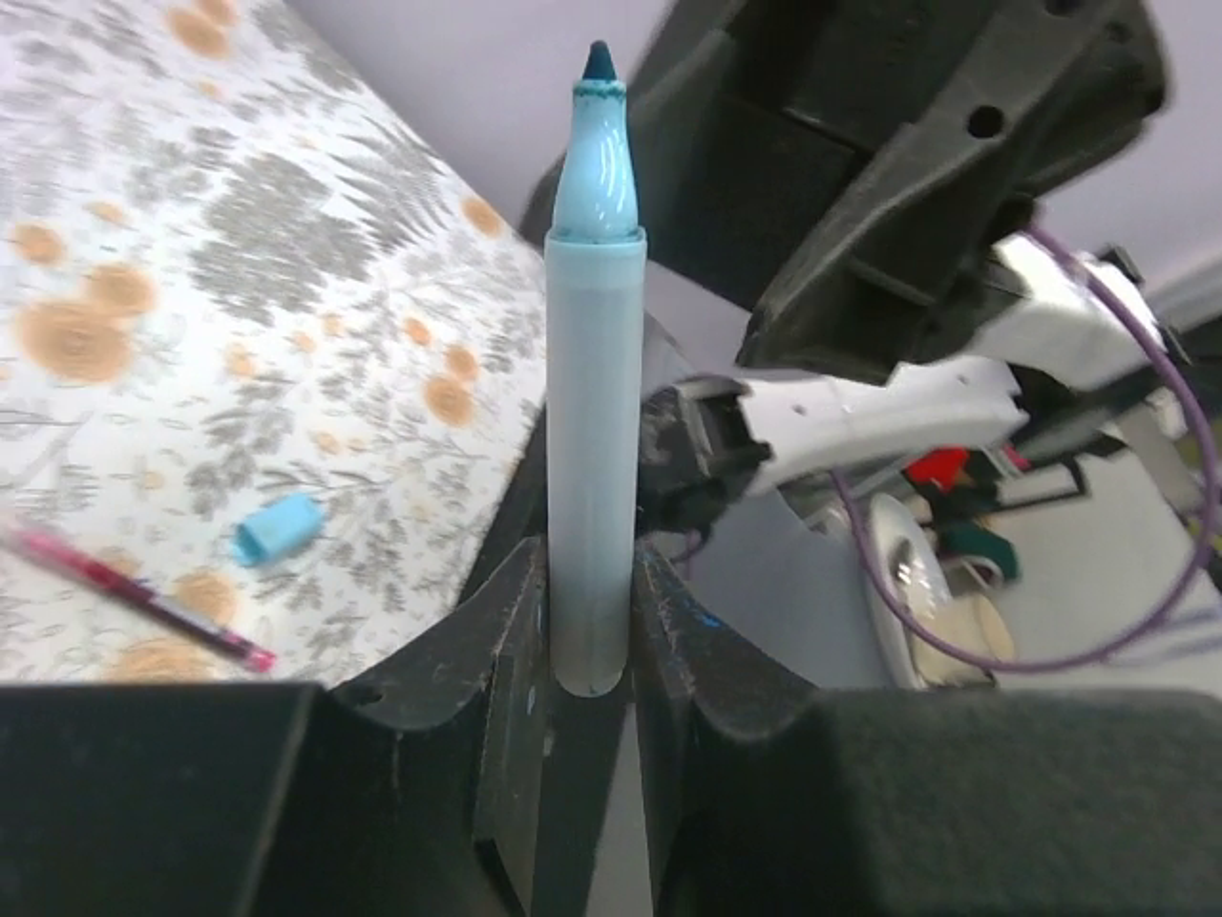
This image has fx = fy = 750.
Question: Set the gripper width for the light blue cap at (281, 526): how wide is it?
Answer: ~2.4cm

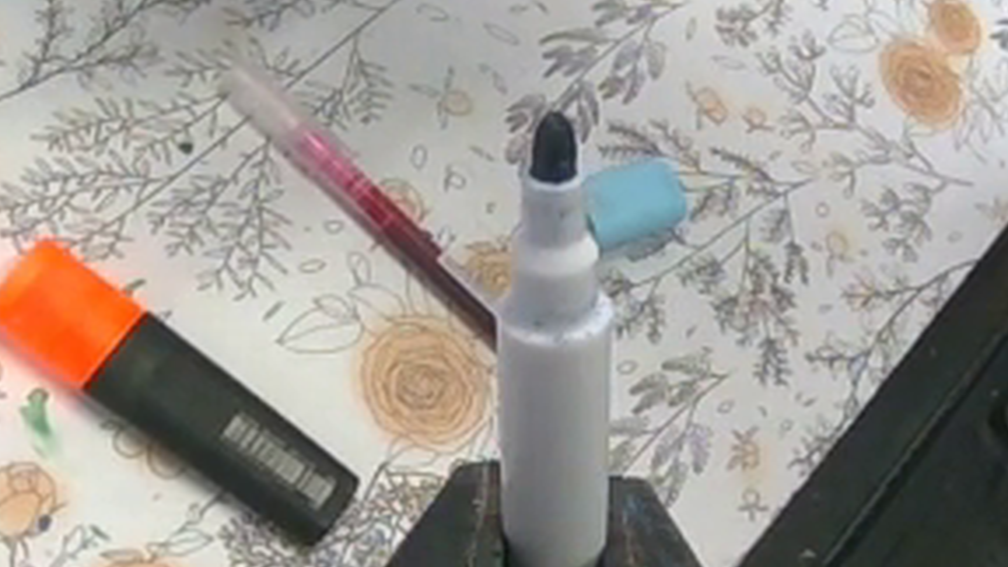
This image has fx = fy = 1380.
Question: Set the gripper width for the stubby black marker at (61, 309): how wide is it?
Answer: ~2.5cm

